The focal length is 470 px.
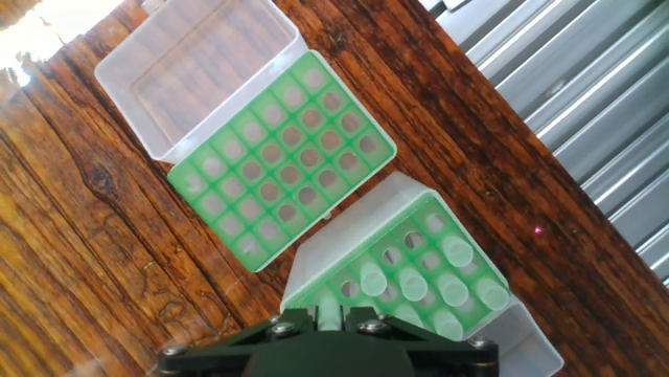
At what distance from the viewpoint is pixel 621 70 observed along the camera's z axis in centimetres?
41.9

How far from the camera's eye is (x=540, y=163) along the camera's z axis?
0.425 m

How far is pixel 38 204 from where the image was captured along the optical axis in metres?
0.444

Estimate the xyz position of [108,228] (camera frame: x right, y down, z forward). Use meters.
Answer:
(-0.214, 0.041, 0.442)

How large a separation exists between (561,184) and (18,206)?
1.643 ft

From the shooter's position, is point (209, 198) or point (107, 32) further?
point (107, 32)

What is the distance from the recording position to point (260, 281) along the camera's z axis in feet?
1.450

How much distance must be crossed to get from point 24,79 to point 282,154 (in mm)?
298

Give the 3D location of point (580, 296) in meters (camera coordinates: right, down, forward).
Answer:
(0.222, 0.103, 0.433)

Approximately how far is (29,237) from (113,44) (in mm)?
197

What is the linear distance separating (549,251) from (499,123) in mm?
126

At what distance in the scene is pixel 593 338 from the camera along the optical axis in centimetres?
43.6

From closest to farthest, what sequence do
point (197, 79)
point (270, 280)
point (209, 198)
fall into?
1. point (209, 198)
2. point (197, 79)
3. point (270, 280)

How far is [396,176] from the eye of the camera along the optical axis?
0.407 m

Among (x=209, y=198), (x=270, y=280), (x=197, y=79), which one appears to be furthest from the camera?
(x=270, y=280)

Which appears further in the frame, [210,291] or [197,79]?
[210,291]

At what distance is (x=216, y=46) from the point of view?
0.410 meters

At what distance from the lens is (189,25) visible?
355 millimetres

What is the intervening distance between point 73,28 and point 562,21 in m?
0.436

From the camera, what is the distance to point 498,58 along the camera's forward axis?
0.421 meters

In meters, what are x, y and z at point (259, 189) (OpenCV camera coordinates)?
(-0.049, 0.003, 0.297)

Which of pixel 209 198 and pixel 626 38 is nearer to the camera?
pixel 209 198

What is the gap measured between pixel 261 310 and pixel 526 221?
256mm
